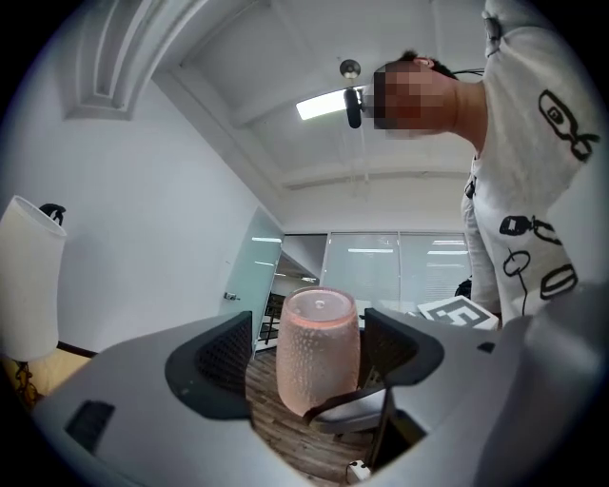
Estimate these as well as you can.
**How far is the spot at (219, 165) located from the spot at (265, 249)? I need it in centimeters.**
Going straight from the spot at (219, 165) to the spot at (265, 249) covers 140.6 cm.

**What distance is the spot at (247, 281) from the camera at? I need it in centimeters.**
The spot at (247, 281) lies at roughly 193.9 cm from the camera.

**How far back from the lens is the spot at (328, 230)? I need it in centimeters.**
Looking through the camera, the spot at (328, 230) is about 238.4 cm away.

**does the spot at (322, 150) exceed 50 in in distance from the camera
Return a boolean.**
true

